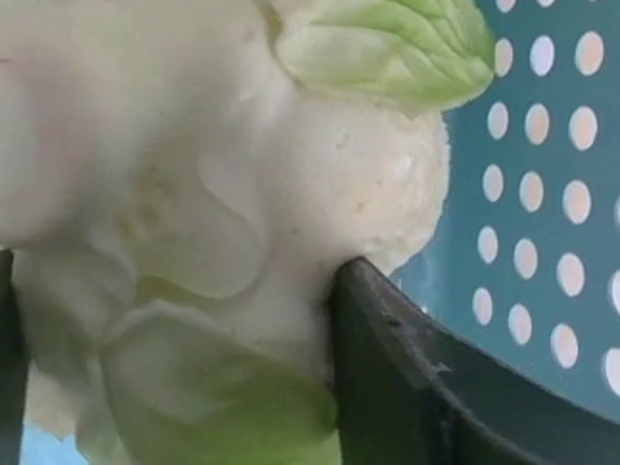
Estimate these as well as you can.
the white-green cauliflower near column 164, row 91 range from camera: 123 millimetres.
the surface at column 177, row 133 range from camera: 124 millimetres.
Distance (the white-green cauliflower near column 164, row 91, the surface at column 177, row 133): 7 millimetres.
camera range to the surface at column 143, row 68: 122 millimetres.
